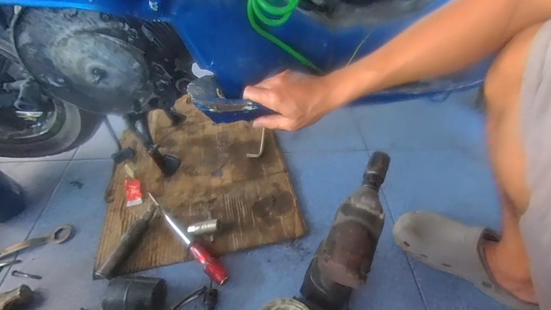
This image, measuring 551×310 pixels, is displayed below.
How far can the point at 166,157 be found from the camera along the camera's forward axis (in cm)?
63.4

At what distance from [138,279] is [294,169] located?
16.20 inches

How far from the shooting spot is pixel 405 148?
71.1cm

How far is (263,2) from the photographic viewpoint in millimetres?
342

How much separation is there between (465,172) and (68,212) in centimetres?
95.7

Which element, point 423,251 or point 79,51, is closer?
point 79,51

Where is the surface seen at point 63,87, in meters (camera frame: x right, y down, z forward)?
(-0.352, -0.112, 0.431)

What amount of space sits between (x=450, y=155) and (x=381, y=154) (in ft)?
1.30

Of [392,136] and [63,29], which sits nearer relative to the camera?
[63,29]

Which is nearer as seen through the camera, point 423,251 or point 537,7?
point 537,7

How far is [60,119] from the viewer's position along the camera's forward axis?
56.7 centimetres

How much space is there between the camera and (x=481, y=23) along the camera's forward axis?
282mm

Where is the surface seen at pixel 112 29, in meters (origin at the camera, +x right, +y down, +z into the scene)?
(-0.241, -0.185, 0.384)

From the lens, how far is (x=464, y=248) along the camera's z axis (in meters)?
0.49

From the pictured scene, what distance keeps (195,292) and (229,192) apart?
0.22m

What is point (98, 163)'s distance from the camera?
0.69 metres

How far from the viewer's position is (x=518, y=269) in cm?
42.6

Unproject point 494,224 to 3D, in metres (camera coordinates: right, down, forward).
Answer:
(0.504, 0.160, 0.597)

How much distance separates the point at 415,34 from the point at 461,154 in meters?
0.48

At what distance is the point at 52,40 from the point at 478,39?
0.55m

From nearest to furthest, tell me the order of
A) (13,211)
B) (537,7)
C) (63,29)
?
1. (537,7)
2. (63,29)
3. (13,211)

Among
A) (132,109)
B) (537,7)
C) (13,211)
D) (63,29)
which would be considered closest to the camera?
(537,7)

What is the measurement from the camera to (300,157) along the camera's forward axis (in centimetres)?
71.3
